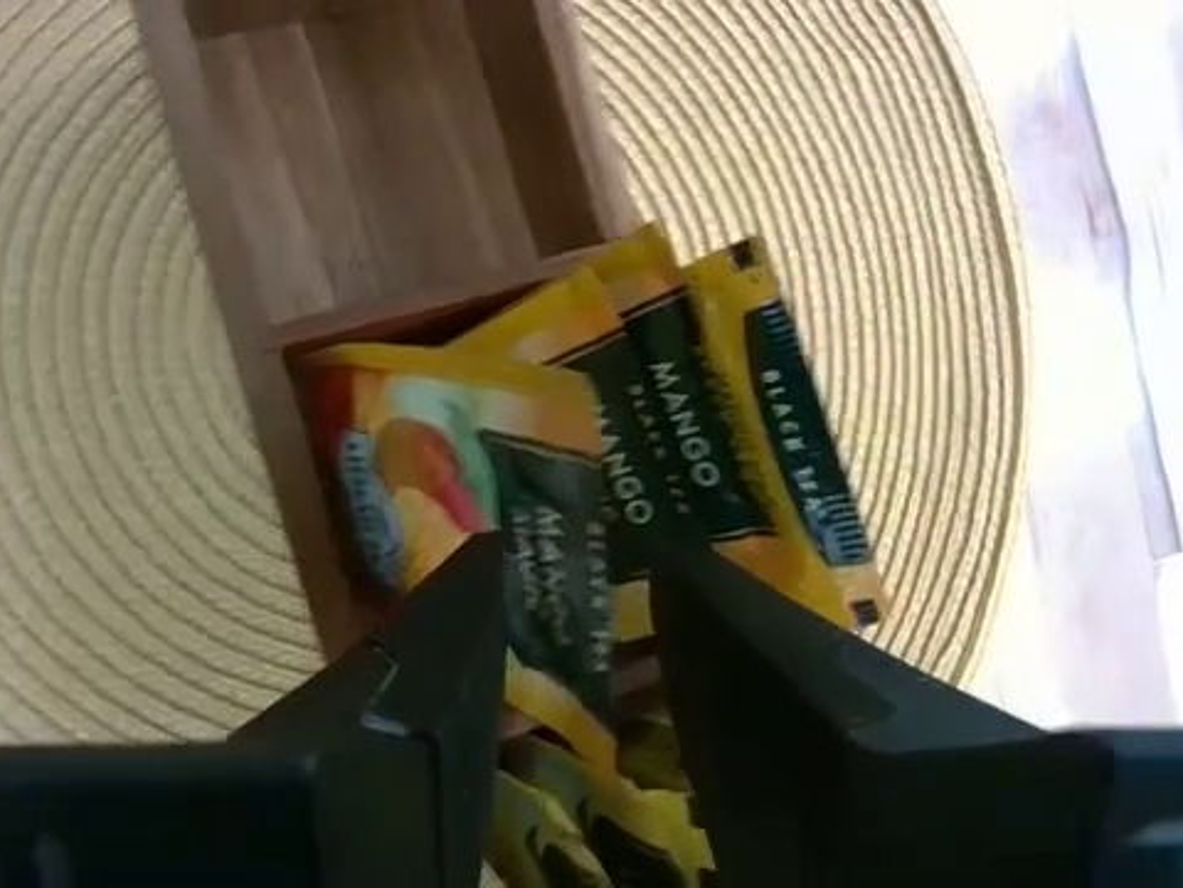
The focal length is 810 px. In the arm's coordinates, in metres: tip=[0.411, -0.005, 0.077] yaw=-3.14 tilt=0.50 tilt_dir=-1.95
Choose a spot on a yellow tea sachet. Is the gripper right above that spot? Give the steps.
Yellow tea sachet: pixel (750, 329)
Going straight down, the gripper lands at: (565, 572)
Gap right in the image ≈ 0.027 m
Gap up in the image ≈ 0.038 m
Image right, in the arm's axes = (cos(yaw), sin(yaw)) = (cos(-3.14), sin(-3.14)) = (-1.000, -0.002)
Image up, in the arm's axes = (-sin(yaw), cos(yaw)) = (0.002, -1.000)
Move = gap right × image right + gap up × image up = 0.027 × (-1.000, -0.002) + 0.038 × (0.002, -1.000) = (-0.027, -0.038) m
Target = tip + move = (0.411, -0.005) + (-0.027, -0.038) = (0.384, -0.043) m
Length of the move = √((-0.027)² + (-0.038)²) = 0.047 m
Lined up (within 0.02 m)? 0.047 ≥ 0.02, so no
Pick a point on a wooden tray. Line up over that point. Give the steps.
Wooden tray: pixel (393, 146)
Going straight down, the gripper lands at: (565, 572)
Gap right in the image ≈ -0.027 m
Gap up in the image ≈ 0.093 m
Image right, in the arm's axes = (cos(yaw), sin(yaw)) = (cos(-3.14), sin(-3.14)) = (-1.000, -0.002)
Image up, in the arm's axes = (-sin(yaw), cos(yaw)) = (0.002, -1.000)
Move = gap right × image right + gap up × image up = -0.027 × (-1.000, -0.002) + 0.093 × (0.002, -1.000) = (0.027, -0.093) m
Target = tip + move = (0.411, -0.005) + (0.027, -0.093) = (0.438, -0.098) m
Length of the move = √(0.027² + (-0.093)²) = 0.097 m
Lined up to begin with (within 0.02 m)? 0.097 ≥ 0.02, so no
